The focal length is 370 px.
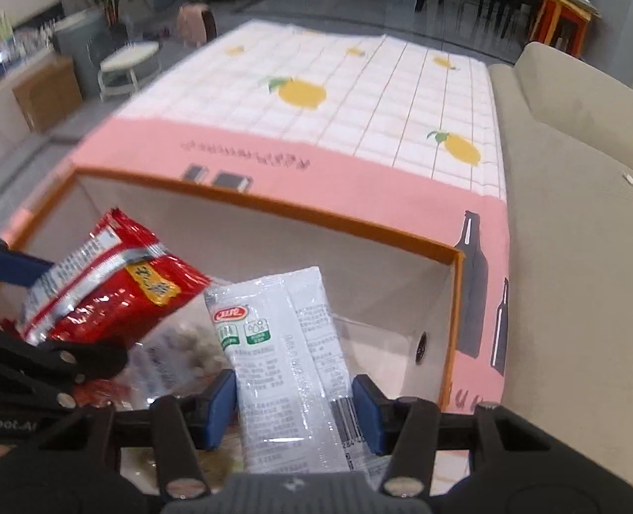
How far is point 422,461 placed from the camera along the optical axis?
0.062 m

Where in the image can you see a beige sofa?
(600, 237)

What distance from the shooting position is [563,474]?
5.0cm

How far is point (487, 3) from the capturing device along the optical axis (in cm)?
263.7

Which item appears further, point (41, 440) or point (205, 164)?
point (205, 164)

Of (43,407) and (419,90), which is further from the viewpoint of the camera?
(419,90)

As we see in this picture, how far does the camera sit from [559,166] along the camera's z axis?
0.462m

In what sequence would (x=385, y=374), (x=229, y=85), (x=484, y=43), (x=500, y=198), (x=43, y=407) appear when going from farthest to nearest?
(x=484, y=43) > (x=229, y=85) > (x=500, y=198) > (x=385, y=374) > (x=43, y=407)

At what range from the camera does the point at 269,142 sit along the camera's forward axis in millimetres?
430

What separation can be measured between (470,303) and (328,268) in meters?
0.143

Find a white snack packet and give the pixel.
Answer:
(282, 356)

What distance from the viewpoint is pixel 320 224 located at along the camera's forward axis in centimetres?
21.4

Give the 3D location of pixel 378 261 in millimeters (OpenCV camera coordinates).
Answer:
(37, 3, 223)

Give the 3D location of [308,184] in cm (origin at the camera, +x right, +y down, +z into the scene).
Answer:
(-0.8, -7.5, 38.2)

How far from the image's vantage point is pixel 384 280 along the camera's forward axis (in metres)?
0.235

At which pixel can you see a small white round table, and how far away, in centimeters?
(128, 63), 116.7 centimeters

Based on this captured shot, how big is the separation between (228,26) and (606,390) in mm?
2348

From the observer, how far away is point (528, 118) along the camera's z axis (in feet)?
1.832

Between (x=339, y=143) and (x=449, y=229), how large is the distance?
0.168 m

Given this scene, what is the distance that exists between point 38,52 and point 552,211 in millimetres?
1907
